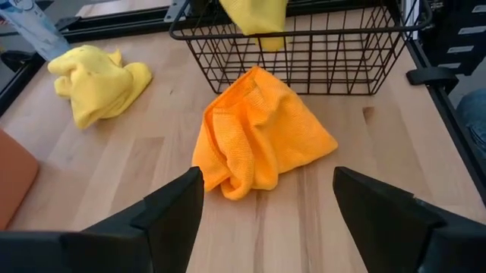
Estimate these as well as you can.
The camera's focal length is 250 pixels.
does the orange towel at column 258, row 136 fall within 3 in of gripper tips
No
